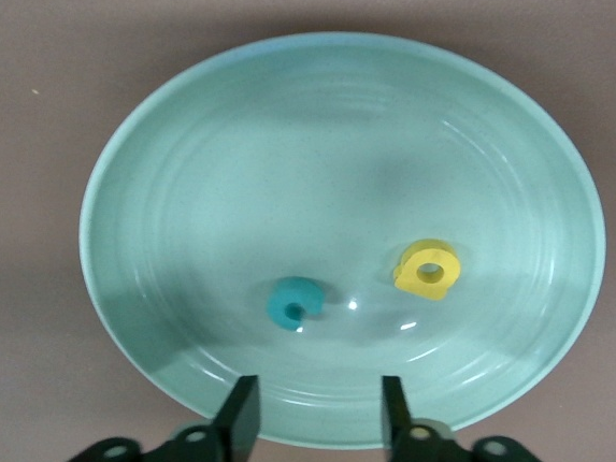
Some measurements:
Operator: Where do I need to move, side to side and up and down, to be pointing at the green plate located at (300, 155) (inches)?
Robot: 0.2 inches to the left; 3.7 inches up
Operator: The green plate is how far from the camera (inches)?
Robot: 6.1 inches
